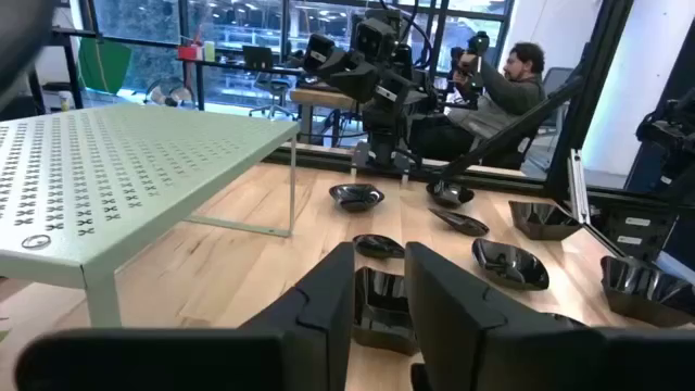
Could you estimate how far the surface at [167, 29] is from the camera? 402.1cm
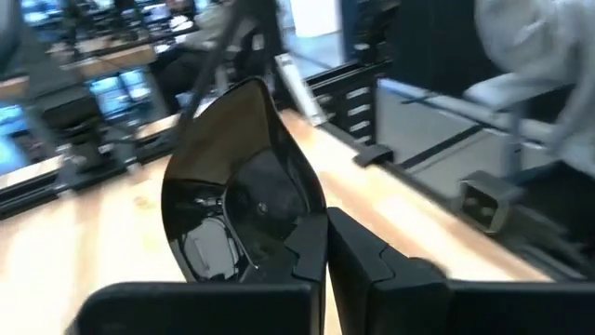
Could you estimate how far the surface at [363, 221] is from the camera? 34.3cm
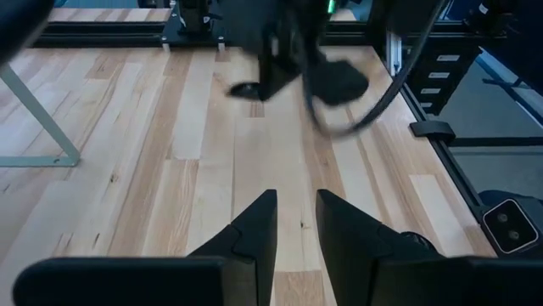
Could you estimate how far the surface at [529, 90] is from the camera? 193.6cm
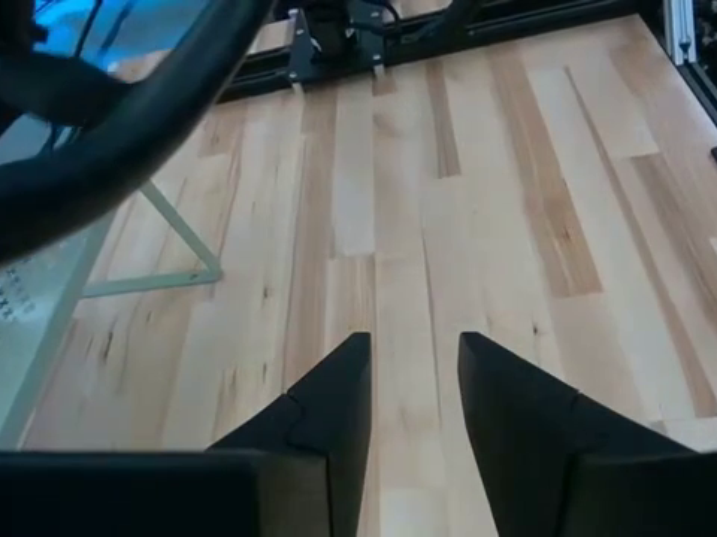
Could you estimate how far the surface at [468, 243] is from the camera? 41.9cm
